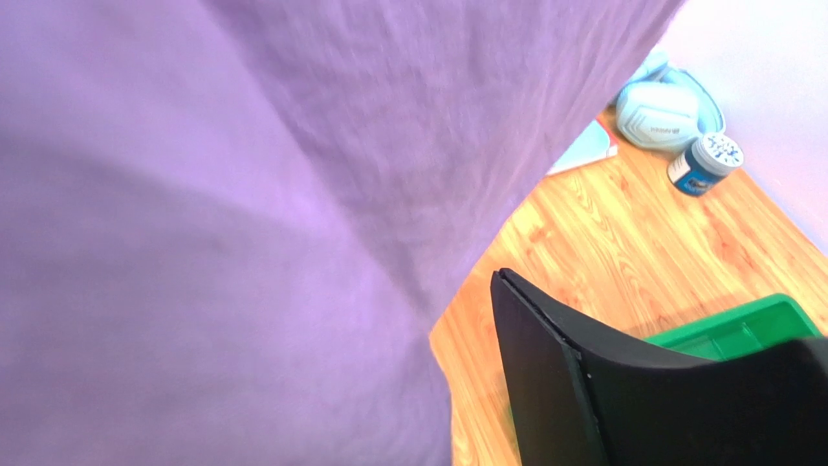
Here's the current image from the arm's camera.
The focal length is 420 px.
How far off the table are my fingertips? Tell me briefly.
The tool tip's height over the table is 28.2 cm.
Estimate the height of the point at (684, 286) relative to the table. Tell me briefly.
Measured up from the table, the point at (684, 286) is at 0.0 cm.
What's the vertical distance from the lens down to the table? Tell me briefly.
The camera is 41.7 cm above the table.
